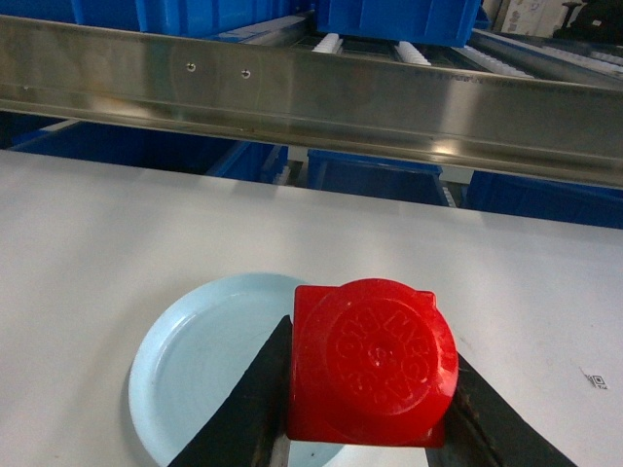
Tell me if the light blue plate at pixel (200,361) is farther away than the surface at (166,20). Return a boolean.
False
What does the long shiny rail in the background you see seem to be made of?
Metal
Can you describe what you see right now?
I see a red, block-like object with a rounded face between my dark gripper fingers, in front of a light blue plate on a white table, with a metal rail and blue bins behind it.
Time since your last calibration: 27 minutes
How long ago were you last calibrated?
I was last calibrated 27 minutes ago.
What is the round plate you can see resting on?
A white table
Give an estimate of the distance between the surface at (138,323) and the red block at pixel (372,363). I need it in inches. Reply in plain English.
It comes to 12.9 inches.
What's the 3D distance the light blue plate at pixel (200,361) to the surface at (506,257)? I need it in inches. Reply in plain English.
Close to 13.9 inches.
